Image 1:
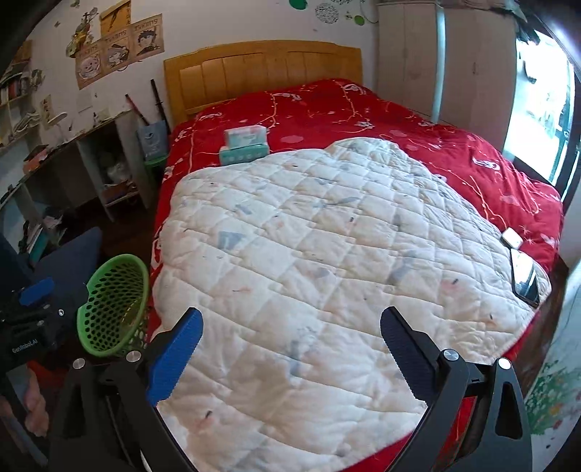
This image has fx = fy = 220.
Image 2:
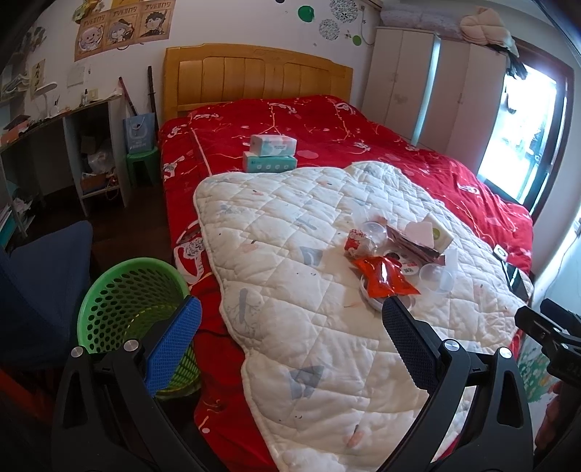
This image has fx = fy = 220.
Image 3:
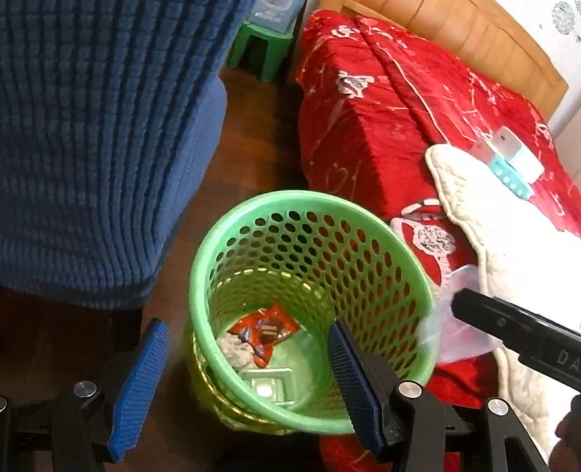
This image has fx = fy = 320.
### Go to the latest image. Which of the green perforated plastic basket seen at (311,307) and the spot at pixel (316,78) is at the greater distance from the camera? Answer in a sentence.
Between the green perforated plastic basket seen at (311,307) and the spot at pixel (316,78), the object deeper in the scene is the spot at pixel (316,78).

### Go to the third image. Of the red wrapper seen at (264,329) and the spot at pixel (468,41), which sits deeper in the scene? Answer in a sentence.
Measured from the camera, the farther of the red wrapper seen at (264,329) and the spot at pixel (468,41) is the spot at pixel (468,41).

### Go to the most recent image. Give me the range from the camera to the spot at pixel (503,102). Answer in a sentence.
The spot at pixel (503,102) appears at a camera distance of 136.4 cm.

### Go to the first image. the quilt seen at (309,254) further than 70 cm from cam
nope

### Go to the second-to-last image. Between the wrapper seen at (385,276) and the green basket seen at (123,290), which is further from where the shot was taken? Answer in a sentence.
Given the green basket seen at (123,290) and the wrapper seen at (385,276), the farther one from the lens is the green basket.

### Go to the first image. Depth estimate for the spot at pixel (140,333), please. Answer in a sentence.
The z-distance from the camera to the spot at pixel (140,333) is 36.4 cm.

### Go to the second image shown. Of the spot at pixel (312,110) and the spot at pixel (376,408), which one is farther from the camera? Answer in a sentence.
Of the two, the spot at pixel (376,408) and the spot at pixel (312,110), the farther is the spot at pixel (312,110).

